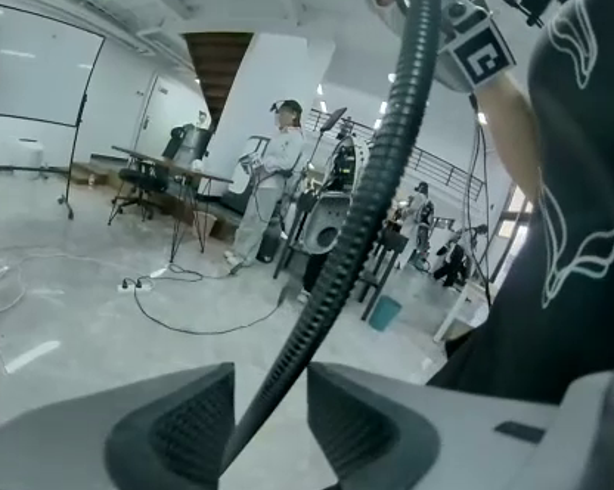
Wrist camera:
camera proximity the surface at (428, 204) vs the surface at (182, 306): the surface at (182, 306)
the surface at (105, 78) range from camera: 2.33 m
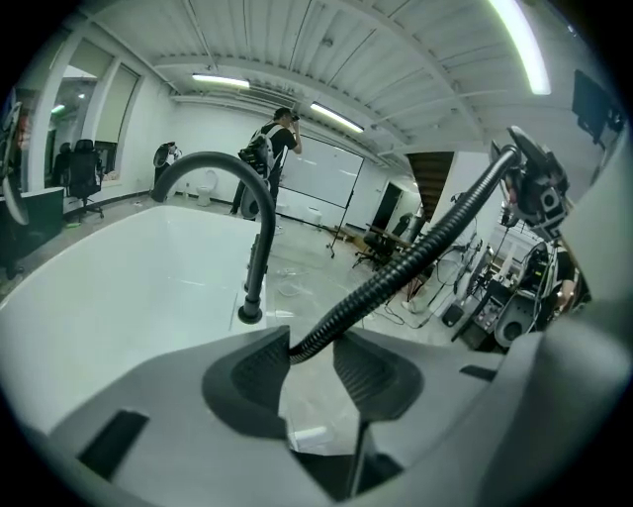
camera proximity the surface at (216, 132) vs the surface at (184, 286): the surface at (184, 286)
the surface at (332, 187) range from camera: 2.21 m
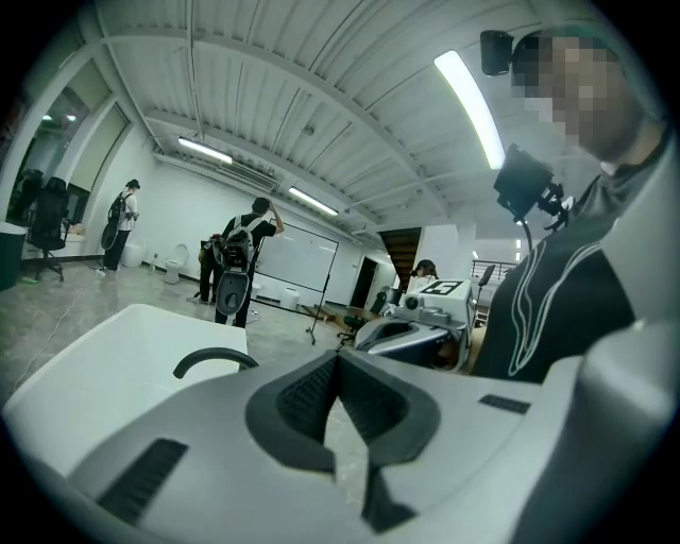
camera proximity the spout at pixel (211, 353) vs the surface at (342, 166): the spout at pixel (211, 353)
the surface at (320, 275) range from camera: 2.58 m
